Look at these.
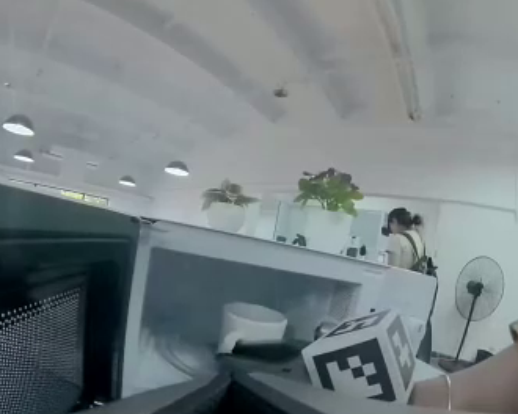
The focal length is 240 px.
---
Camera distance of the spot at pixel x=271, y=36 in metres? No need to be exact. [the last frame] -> 2.8 meters.
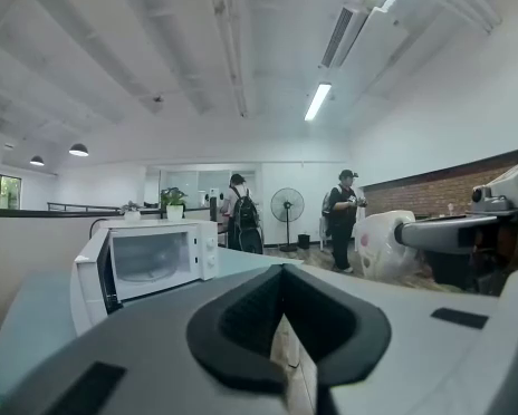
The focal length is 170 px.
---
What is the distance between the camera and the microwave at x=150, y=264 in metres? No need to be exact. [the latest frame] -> 0.6 meters.
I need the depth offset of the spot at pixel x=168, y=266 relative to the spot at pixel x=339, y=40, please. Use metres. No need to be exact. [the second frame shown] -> -0.4 meters.
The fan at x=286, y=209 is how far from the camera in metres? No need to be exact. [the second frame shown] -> 4.0 meters.
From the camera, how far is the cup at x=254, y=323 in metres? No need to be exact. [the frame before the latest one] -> 0.3 meters.
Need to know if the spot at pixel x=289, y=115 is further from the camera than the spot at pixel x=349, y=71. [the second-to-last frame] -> Yes.
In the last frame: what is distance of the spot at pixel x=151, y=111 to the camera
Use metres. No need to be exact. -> 3.6 meters.
